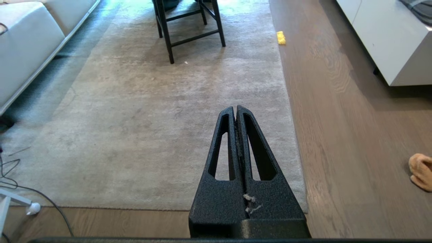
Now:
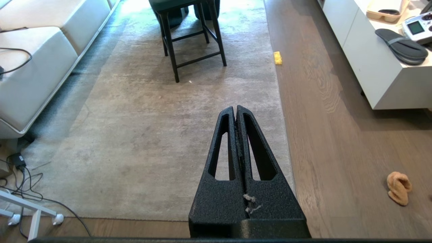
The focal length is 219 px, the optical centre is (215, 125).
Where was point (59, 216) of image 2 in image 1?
[35, 205]
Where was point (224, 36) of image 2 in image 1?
[223, 17]
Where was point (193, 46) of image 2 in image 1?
[190, 27]
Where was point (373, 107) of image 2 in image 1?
[390, 83]
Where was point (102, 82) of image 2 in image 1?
[91, 64]
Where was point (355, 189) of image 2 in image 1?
[372, 174]
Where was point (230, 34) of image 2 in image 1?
[230, 15]
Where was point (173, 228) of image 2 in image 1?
[163, 218]
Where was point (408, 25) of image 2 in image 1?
out of view
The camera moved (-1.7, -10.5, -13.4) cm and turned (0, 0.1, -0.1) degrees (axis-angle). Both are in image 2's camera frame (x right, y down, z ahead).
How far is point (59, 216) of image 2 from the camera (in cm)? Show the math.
Same point in image 1: (35, 205)
Lens distortion: small
Corrected for the turn = (35, 205) rotated by (0, -0.1, 0.1) degrees = (34, 205)
Shift in x = 34 - 59 = -25 px
Pixels from centre = 34 - 215 = -181 px
Depth = (focal length × move right - pixels from centre × move ahead) / shift = (219 × (-1.7) - (-181) × (-13.4)) / (-25) = (-372.3 - 2425.4) / (-25) = -2797.7 / (-25) = 111.9 cm
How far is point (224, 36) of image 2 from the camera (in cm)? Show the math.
Same point in image 1: (223, 17)
Lens distortion: small
Corrected for the turn = (223, 17) rotated by (0, -0.1, 0.1) degrees = (223, 17)
Shift in y = 17 - 36 = -19 px
Pixels from centre = 17 - 125 = -108 px
Depth = (focal length × move down - pixels from centre × move ahead) / shift = (219 × (-10.5) - (-108) × (-13.4)) / (-19) = (-2299.5 - 1447.2) / (-19) = -3746.7 / (-19) = 197.2 cm
